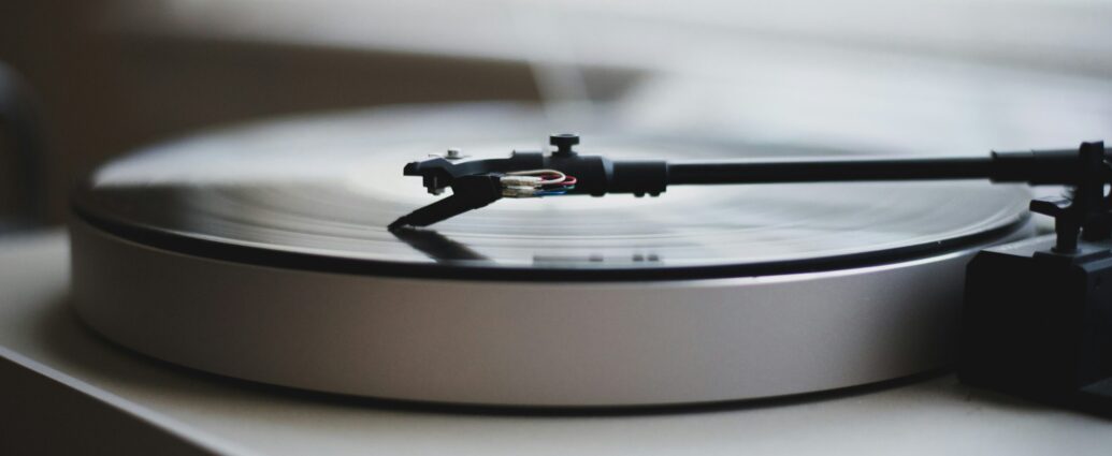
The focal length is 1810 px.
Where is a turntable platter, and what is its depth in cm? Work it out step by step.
Pixel: (517, 270)
Edge pixels: (76, 251), (1024, 231)
Size in the image = √((1024 - 76)² + (251 - 231)²) = 948 px
True size ≈ 28.4 cm
Distance from the camera = focal length · true size / size in the image = 1810 · 28.4 / 948 = 54.2 cm
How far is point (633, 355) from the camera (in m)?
0.52
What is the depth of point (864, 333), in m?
0.54
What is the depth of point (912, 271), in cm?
54.1
